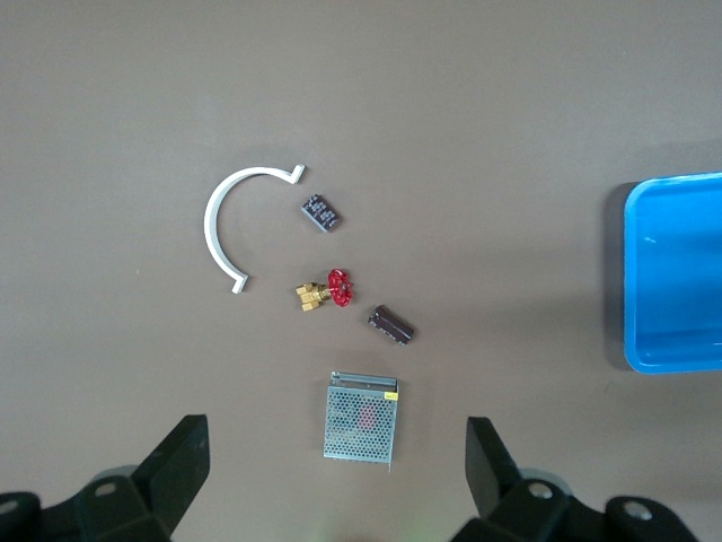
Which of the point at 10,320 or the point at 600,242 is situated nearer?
the point at 600,242

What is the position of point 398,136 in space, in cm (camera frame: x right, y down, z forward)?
(4.6, -18.8, 59.0)

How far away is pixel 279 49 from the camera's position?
0.58 metres

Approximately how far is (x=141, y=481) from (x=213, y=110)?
0.58 m

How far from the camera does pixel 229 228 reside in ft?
2.04

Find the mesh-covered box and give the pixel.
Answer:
(361, 418)

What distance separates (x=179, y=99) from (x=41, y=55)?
0.20 m

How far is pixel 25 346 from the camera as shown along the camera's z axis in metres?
0.66

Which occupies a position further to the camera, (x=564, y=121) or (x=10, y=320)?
(x=10, y=320)

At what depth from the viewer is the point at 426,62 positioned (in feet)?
1.88

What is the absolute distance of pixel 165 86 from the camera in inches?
23.35

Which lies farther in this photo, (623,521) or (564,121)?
(564,121)

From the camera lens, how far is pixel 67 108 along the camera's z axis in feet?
1.98

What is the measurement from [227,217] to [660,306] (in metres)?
0.62

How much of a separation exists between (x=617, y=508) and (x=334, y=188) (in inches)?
21.46

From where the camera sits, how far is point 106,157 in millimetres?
612

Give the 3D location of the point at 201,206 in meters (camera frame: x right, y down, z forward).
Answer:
(-0.231, -0.099, 0.617)

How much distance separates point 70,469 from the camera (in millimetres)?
693
